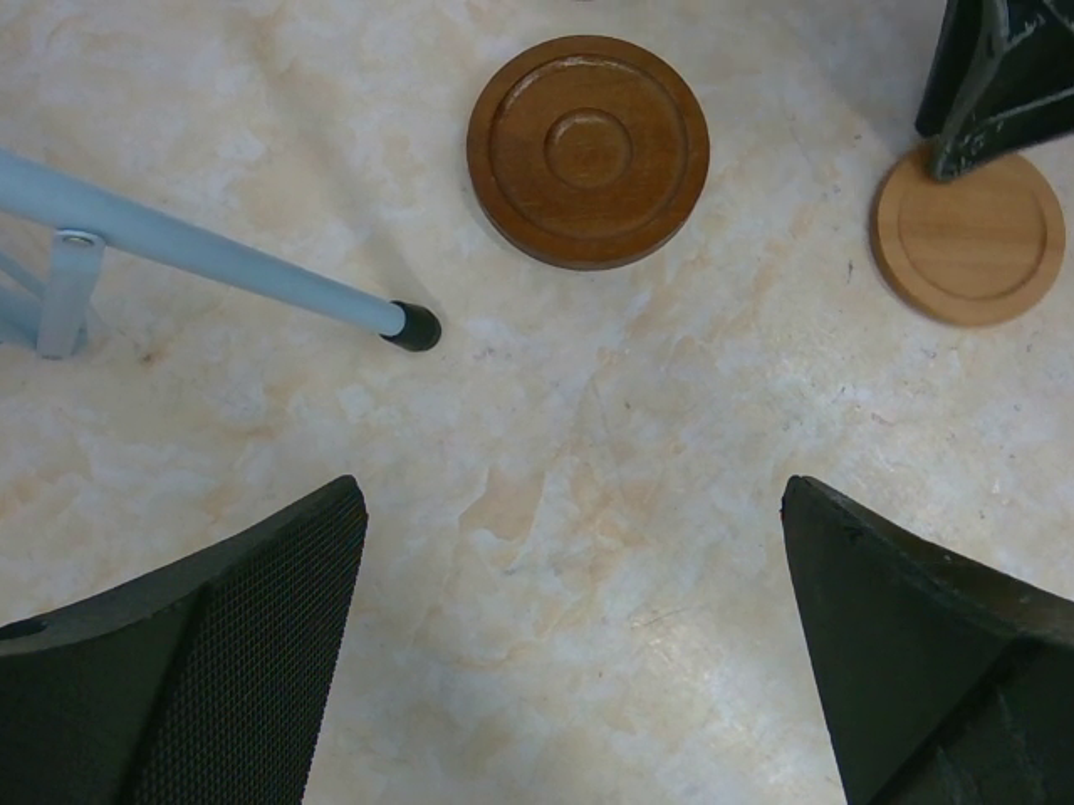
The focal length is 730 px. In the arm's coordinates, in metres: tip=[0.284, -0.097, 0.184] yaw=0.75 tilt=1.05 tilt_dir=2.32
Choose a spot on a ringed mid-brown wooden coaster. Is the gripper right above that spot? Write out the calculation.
Ringed mid-brown wooden coaster: pixel (588, 135)
Where the gripper would land: (573, 516)
Gap right in the picture ≈ 0.007 m
Gap up in the picture ≈ 0.173 m
Picture right, in the arm's axes = (cos(yaw), sin(yaw)) = (cos(0.75), sin(0.75)) = (0.732, 0.682)
Picture up, in the arm's axes = (-sin(yaw), cos(yaw)) = (-0.682, 0.732)
Move = gap right × picture right + gap up × picture up = 0.007 × (0.732, 0.682) + 0.173 × (-0.682, 0.732) = (-0.113, 0.131) m
Target = tip + move = (0.284, -0.097) + (-0.113, 0.131) = (0.171, 0.034) m
Length of the move = √((-0.113)² + 0.131²) = 0.173 m
Lined up (within 0.02 m)? 0.173 ≥ 0.02, so no
